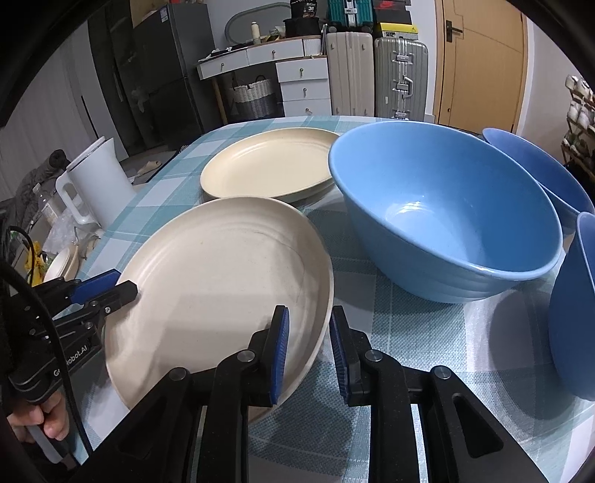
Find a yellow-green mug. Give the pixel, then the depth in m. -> I can't find the yellow-green mug in this picture.
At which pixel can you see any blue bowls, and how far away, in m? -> (446,212), 0.204 m
